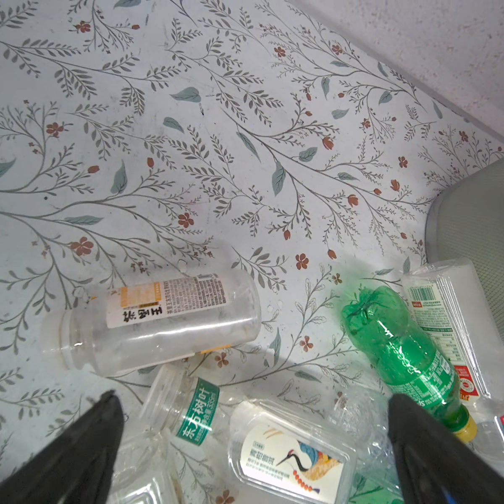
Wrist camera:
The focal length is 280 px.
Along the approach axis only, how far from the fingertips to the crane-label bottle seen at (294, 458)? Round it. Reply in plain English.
The forward offset of the crane-label bottle seen at (294, 458) from the gripper's fingertips along the gripper's axis is 5 centimeters.
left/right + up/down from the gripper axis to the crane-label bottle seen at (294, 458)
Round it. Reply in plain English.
The alignment correction needed for the crane-label bottle seen at (294, 458) in the tool frame is 3 centimeters to the right and 12 centimeters down.
